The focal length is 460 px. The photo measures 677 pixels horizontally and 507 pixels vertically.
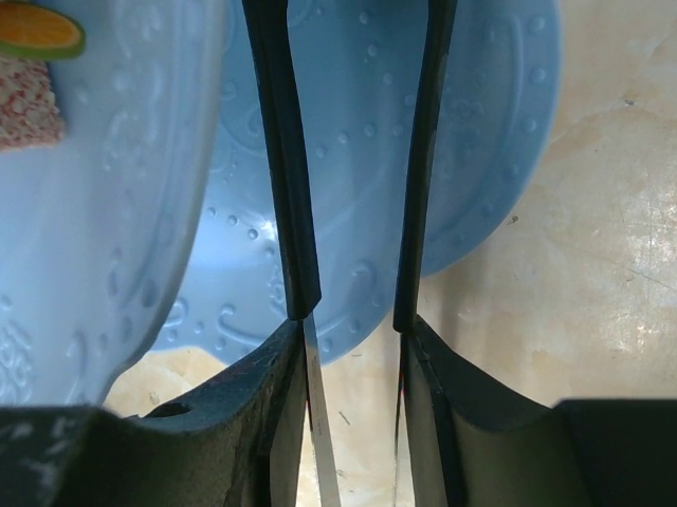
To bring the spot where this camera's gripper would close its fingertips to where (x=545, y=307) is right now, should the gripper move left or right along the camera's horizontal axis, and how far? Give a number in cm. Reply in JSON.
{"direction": "right", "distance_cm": 6.3}

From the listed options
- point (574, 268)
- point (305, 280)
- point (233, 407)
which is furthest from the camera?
point (574, 268)

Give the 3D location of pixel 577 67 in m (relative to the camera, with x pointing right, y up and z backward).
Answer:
(0.068, 0.053, -0.126)

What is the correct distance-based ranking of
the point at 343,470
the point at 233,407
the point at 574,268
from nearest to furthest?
the point at 233,407
the point at 574,268
the point at 343,470

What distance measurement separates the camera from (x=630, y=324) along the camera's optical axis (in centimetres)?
14.1

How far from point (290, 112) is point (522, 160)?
7.2 cm

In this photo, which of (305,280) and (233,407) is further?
(305,280)

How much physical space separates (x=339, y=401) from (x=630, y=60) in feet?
0.526

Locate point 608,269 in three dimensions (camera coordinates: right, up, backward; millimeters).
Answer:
(86, -5, -138)

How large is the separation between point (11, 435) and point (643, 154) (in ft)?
0.493

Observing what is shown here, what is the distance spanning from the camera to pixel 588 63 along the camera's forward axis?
0.124 metres

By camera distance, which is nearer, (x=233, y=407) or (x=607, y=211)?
(x=233, y=407)

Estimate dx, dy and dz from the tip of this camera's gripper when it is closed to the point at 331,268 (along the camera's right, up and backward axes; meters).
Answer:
(-0.009, 0.016, -0.015)

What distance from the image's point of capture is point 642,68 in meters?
0.120

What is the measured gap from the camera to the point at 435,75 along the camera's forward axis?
12.6 centimetres

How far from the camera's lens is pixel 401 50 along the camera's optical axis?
0.456 ft

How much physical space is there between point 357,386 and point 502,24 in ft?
0.462

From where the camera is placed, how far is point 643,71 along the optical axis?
0.393 ft

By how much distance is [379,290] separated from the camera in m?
0.160

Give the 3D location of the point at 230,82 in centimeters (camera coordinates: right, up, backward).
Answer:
(-3.8, 6.0, -16.4)

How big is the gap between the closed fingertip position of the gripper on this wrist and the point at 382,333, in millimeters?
31

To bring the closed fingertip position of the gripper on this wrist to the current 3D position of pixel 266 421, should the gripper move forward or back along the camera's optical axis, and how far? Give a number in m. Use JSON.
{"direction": "back", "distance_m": 0.071}

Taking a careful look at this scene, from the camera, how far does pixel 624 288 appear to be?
0.138 m

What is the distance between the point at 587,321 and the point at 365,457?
11.1 cm

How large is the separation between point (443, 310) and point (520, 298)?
2.7cm

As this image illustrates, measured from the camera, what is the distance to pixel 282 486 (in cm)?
8.9
